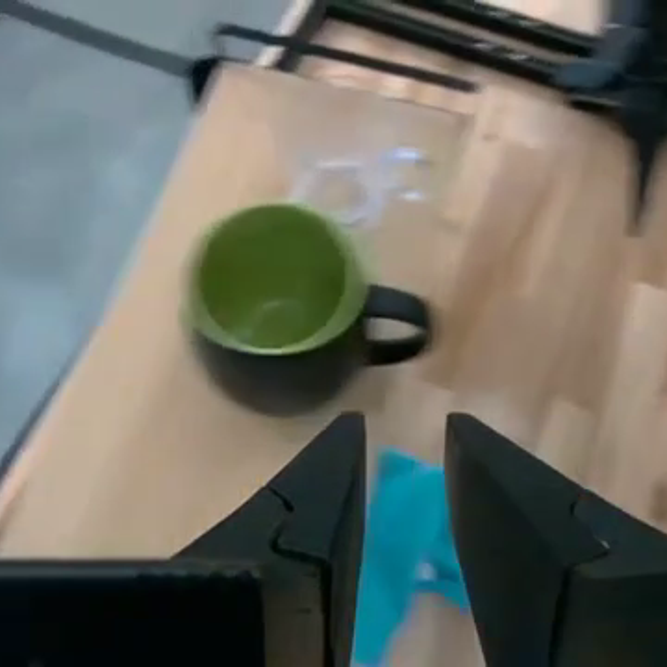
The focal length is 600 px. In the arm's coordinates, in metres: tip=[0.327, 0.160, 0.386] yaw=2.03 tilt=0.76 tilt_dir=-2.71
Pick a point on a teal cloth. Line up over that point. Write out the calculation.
Teal cloth: at (412, 562)
Going straight down, the gripper lands at: (363, 565)
Gap right in the picture ≈ 0.036 m
Gap up in the picture ≈ 0.000 m
Picture right, in the arm's axes = (cos(yaw), sin(yaw)) = (cos(2.03), sin(2.03)) = (-0.443, 0.896)
Picture up, in the arm's axes = (-sin(yaw), cos(yaw)) = (-0.896, -0.443)
Move = gap right * picture right + gap up * picture up = 0.036 * (-0.443, 0.896) + 0.000 * (-0.896, -0.443) = (-0.016, 0.032) m
Target = tip + move = (0.327, 0.160) + (-0.016, 0.032) = (0.311, 0.192) m
Length of the move = sqrt((-0.016)^2 + 0.032^2) = 0.036 m
Lined up already (within 0.02 m)? 0.036 >= 0.02, so no
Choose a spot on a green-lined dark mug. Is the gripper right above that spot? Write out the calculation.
Green-lined dark mug: at (258, 269)
Going straight down, the gripper lands at: (363, 565)
Gap right in the picture ≈ -0.064 m
Gap up in the picture ≈ 0.149 m
Picture right, in the arm's axes = (cos(yaw), sin(yaw)) = (cos(2.03), sin(2.03)) = (-0.443, 0.896)
Picture up, in the arm's axes = (-sin(yaw), cos(yaw)) = (-0.896, -0.443)
Move = gap right * picture right + gap up * picture up = -0.064 * (-0.443, 0.896) + 0.149 * (-0.896, -0.443) = (-0.105, -0.123) m
Target = tip + move = (0.327, 0.160) + (-0.105, -0.123) = (0.222, 0.037) m
Length of the move = sqrt((-0.105)^2 + (-0.123)^2) = 0.162 m
Lined up (within 0.02 m)? 0.162 >= 0.02, so no
